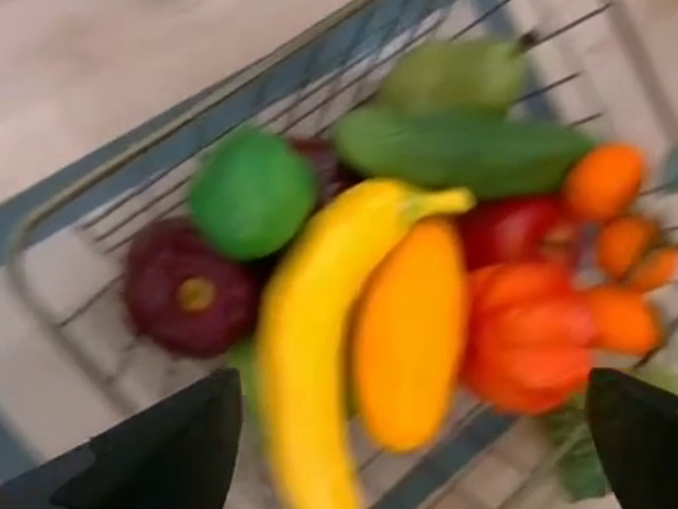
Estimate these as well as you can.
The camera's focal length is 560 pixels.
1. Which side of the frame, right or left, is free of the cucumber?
left
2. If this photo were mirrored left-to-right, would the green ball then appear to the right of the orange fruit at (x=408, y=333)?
yes
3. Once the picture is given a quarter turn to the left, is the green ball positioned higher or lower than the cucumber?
lower
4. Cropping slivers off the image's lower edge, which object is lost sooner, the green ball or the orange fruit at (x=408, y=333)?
the orange fruit
